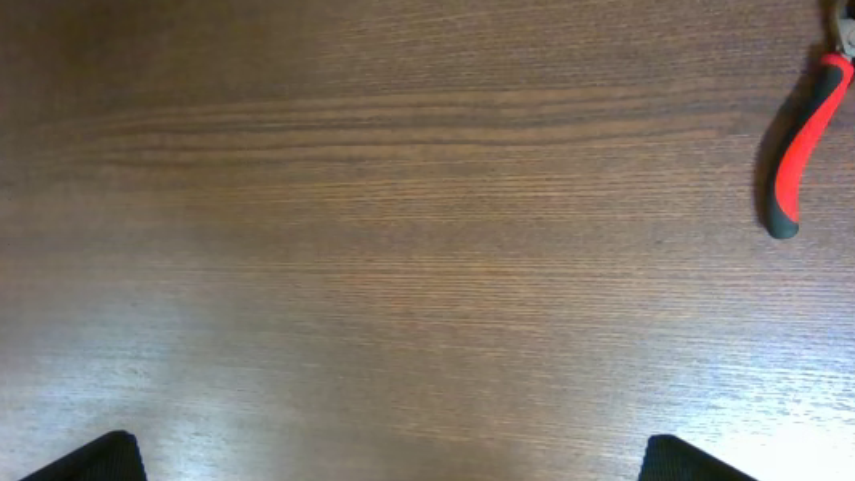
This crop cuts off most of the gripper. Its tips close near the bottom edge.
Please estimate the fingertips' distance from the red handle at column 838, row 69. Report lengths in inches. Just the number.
10.7
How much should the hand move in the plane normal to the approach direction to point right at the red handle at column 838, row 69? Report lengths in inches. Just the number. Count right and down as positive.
[7.9, -2.2]
